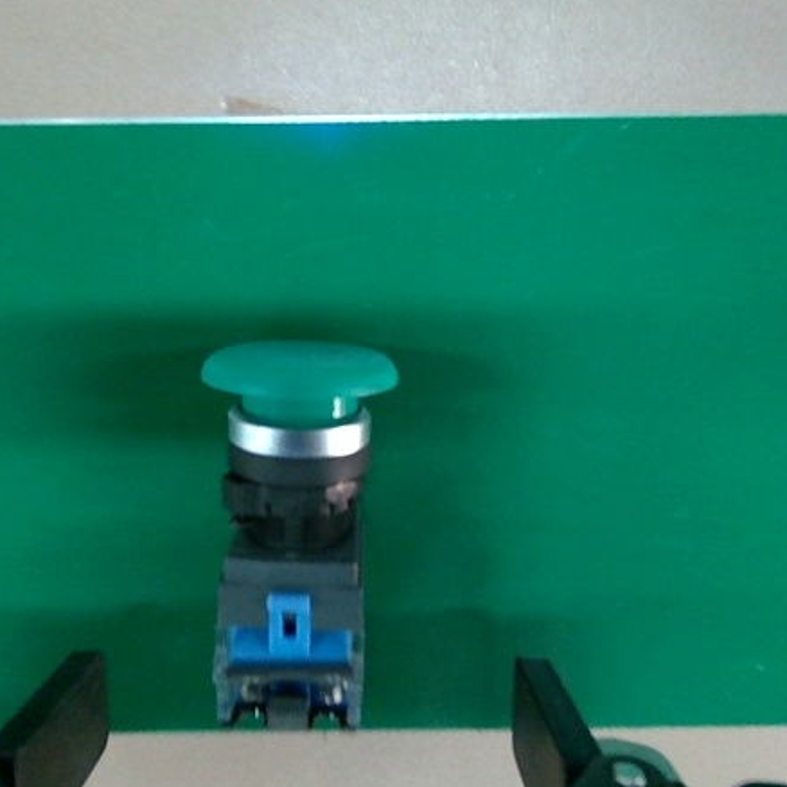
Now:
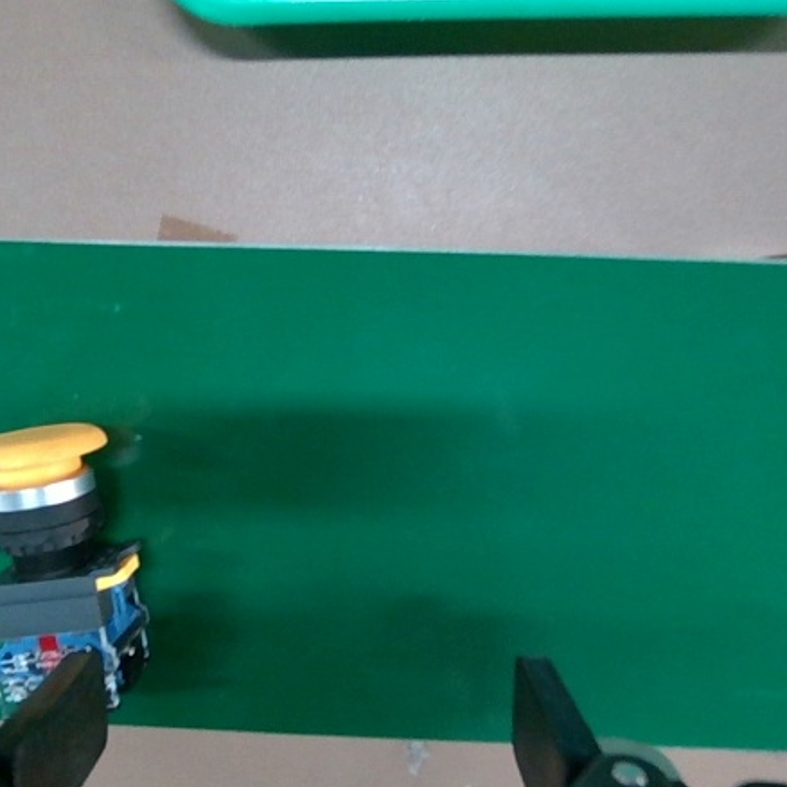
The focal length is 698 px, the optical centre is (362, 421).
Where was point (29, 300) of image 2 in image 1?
[89, 204]
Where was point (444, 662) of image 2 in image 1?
[630, 639]
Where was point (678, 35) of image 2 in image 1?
out of view
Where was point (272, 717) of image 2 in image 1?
[419, 714]
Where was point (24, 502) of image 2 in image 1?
moved
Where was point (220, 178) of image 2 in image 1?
[295, 43]
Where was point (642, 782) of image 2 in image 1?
on the gripper
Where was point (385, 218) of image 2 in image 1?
[507, 89]
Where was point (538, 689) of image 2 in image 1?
on the gripper
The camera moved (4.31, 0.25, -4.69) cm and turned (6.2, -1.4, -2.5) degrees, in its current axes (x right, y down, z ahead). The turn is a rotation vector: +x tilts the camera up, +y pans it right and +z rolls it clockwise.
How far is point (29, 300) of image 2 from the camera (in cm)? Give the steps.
Match in image 1: (89, 204)
Lens distortion: small
Without the rotation = (89, 204) rotated by (-6.2, 1.4, 2.5) degrees = (123, 275)
Shift in x = 123 - 29 = 94 px
Pixels from centre = 123 - 362 = -239 px
Depth = (focal length · move right - pixels from centre · move ahead) / shift = (698 · 4.31 - (-239) · (-4.69)) / 94 = (3008.38 - 1120.91) / 94 = 1887.47 / 94 = 20.1 cm
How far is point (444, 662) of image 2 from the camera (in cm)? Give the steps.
Match in image 1: (630, 639)
Lens distortion: small
Without the rotation = (630, 639) rotated by (-6.2, 1.4, 2.5) degrees = (650, 741)
Shift in x = 650 - 444 = 206 px
Pixels from centre = 650 - 362 = 288 px
Depth = (focal length · move right - pixels from centre · move ahead) / shift = (698 · 4.31 - 288 · (-4.69)) / 206 = (3008.38 - (-1350.72)) / 206 = 4359.1 / 206 = 21.2 cm
